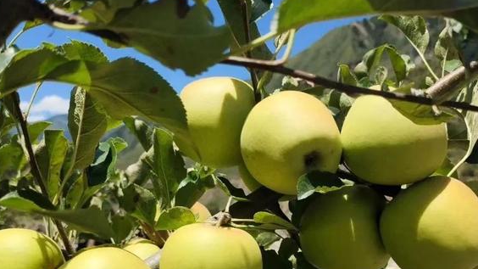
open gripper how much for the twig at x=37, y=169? 6 millimetres
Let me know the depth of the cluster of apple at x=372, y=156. 560 millimetres
